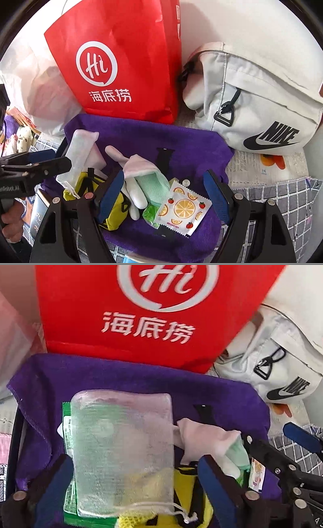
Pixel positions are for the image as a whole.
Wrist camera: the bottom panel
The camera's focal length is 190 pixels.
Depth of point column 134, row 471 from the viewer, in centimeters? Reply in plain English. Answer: The range from the camera to point column 134, row 471 is 13.8 cm.
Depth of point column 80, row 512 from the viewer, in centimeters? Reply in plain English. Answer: The range from the camera to point column 80, row 512 is 11.4 cm.
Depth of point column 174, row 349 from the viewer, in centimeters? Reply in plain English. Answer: The range from the camera to point column 174, row 349 is 21.8 cm.
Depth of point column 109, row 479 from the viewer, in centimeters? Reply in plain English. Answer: The range from the camera to point column 109, row 479 is 13.3 cm.
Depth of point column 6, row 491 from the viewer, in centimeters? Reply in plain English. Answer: The range from the camera to point column 6, row 491 is 10.7 cm.
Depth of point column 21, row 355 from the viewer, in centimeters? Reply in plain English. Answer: The range from the camera to point column 21, row 355 is 16.9 cm.
